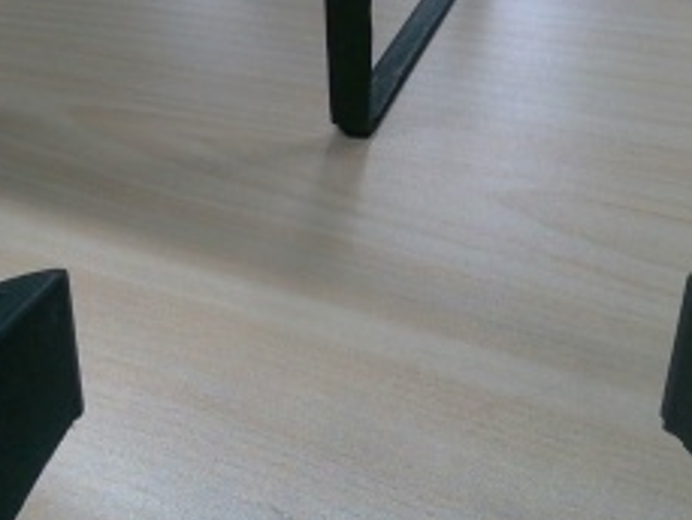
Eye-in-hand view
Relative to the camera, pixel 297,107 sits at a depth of 287 mm.
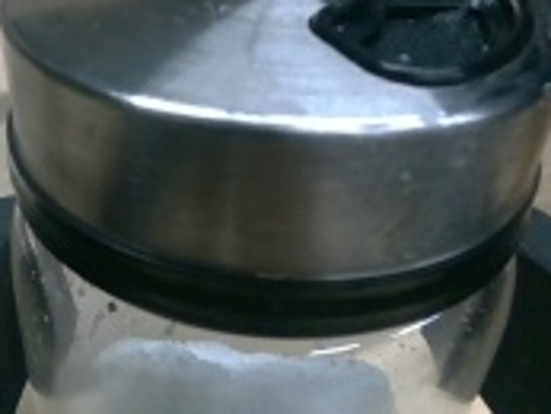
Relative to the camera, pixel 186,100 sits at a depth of 53 mm.
